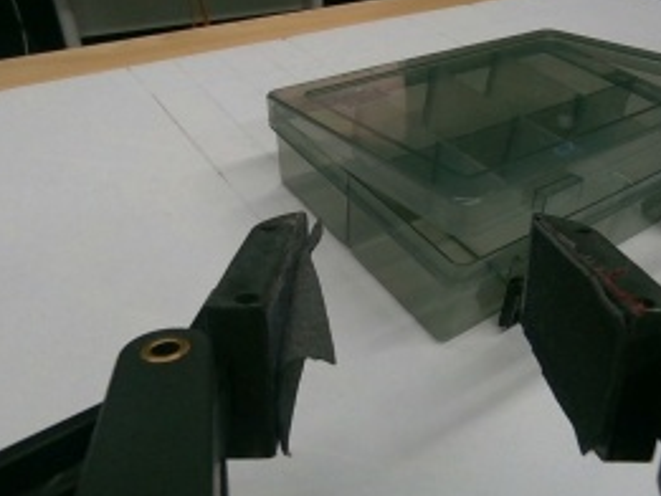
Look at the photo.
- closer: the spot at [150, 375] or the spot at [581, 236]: The spot at [150, 375].
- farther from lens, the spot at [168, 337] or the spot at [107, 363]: The spot at [107, 363].
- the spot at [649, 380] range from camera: 7.4 cm.
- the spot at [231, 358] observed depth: 7.8 cm.
